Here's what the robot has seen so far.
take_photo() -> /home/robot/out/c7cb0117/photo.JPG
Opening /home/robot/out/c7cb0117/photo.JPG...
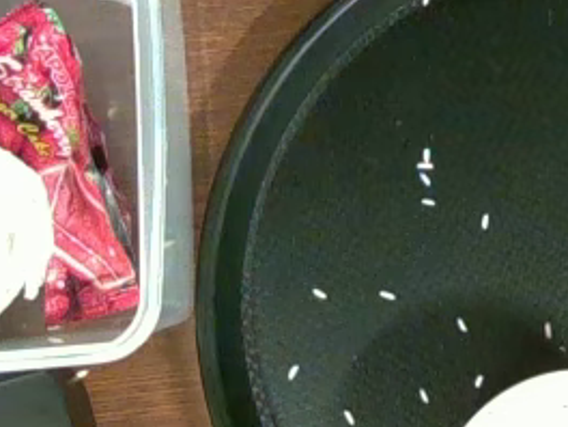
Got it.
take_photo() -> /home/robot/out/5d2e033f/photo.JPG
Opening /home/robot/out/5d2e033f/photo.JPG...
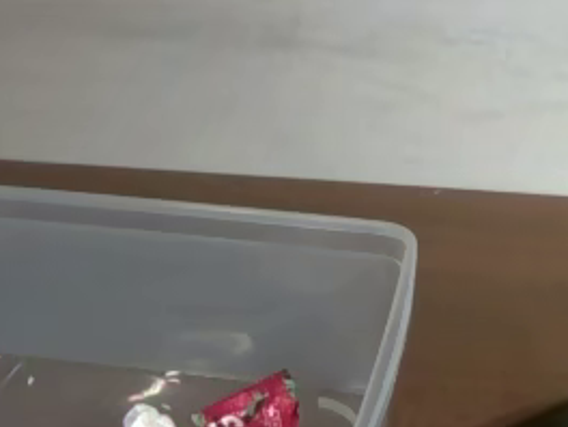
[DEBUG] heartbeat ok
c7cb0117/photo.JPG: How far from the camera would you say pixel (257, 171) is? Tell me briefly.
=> Depth: 12.7 inches.
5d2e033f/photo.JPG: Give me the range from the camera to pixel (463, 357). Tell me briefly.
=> Close to 15.6 inches.
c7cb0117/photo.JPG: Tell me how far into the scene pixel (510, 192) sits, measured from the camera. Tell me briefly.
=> Close to 12.3 inches.
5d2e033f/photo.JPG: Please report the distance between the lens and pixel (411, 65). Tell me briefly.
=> 23.0 inches from the camera.
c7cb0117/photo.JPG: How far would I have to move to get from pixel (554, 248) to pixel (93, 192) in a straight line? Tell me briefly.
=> Around 8.0 inches, point to point.
